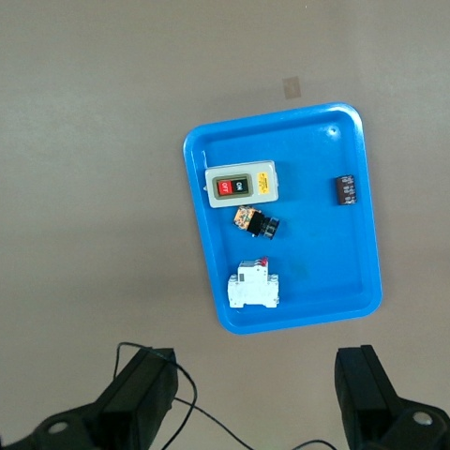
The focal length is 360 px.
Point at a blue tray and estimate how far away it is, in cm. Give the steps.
Location: (321, 252)
Opposite edges: (268, 114), (301, 325)
Span in the image = sqrt((301 - 268)^2 + (325 - 114)^2) = 214 px
Real span: about 33.0 cm
Distance from the camera = focal length * real span / span in the image = 360 * 33.0 / 214 = 55.5 cm
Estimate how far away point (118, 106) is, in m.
0.543
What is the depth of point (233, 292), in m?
0.562
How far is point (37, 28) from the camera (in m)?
0.522
